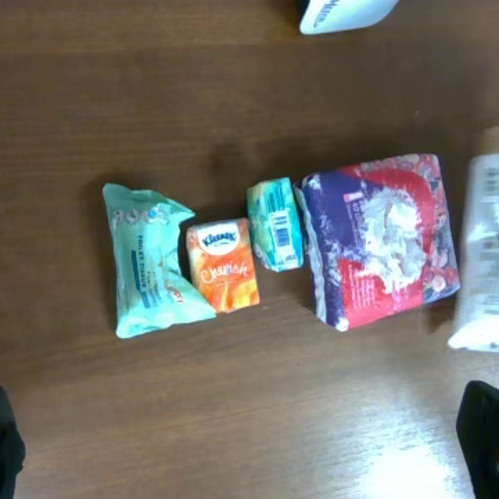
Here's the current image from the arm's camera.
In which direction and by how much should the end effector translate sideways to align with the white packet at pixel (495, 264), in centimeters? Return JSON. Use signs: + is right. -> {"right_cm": 23.9}
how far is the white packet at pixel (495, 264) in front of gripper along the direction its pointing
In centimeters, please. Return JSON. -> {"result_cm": 30.0}
